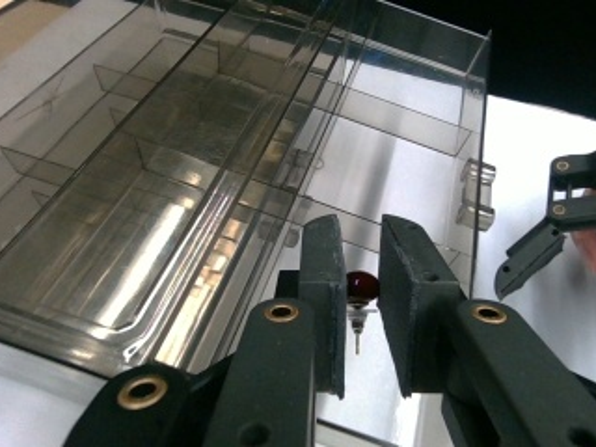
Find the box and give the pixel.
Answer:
(161,187)

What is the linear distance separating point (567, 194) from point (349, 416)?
146mm

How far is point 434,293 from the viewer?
0.074m

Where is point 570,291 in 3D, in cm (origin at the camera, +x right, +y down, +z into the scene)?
(16.7, 4.2, 23.5)

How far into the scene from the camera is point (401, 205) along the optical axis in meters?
0.263

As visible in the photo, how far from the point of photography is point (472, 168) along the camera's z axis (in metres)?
0.164

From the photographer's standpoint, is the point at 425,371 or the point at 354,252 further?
the point at 354,252

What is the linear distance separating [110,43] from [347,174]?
165mm

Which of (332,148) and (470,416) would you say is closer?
(470,416)

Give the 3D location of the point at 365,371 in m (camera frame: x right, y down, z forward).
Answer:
(0.034, 0.074, 0.201)

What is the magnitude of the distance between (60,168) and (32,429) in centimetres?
11.5

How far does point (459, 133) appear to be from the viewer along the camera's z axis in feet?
0.627

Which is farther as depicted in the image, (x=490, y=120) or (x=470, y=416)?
(x=490, y=120)

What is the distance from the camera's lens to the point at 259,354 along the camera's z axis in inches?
2.43

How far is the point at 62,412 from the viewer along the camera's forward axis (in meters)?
0.182

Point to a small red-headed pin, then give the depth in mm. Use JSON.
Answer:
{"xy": [358, 284], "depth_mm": 104}

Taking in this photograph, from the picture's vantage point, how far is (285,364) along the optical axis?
59mm

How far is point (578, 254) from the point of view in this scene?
0.250 m

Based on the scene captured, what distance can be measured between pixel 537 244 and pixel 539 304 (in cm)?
7.5
